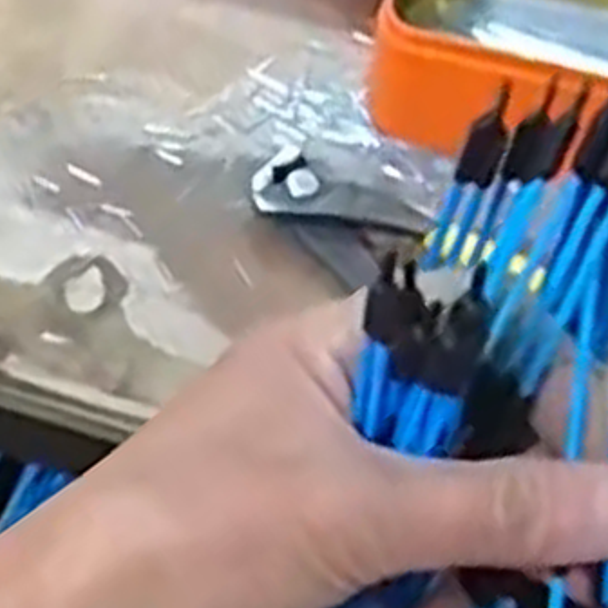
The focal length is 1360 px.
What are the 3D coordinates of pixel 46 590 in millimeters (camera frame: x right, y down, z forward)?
(-46, 51, 236)

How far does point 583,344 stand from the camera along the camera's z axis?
265mm

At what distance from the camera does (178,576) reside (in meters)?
0.235

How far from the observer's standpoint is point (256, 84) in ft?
1.583

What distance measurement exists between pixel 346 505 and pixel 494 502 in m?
0.029

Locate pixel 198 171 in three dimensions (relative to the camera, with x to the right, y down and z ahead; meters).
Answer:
(-0.036, -0.045, 0.464)

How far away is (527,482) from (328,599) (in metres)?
0.043

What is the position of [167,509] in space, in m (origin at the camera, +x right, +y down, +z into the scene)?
(-0.025, 0.037, 0.242)

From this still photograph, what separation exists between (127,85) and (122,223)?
6.1 centimetres

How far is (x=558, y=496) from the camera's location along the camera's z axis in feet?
0.829

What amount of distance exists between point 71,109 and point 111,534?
264 mm

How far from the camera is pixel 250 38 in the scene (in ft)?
1.631

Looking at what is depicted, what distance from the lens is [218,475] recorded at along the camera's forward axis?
0.249 meters

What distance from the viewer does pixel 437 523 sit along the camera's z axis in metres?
0.247

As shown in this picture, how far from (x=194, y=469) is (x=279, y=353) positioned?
0.035 meters

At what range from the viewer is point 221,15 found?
0.505m

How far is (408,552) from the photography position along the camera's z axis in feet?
0.813

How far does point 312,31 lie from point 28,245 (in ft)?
0.450
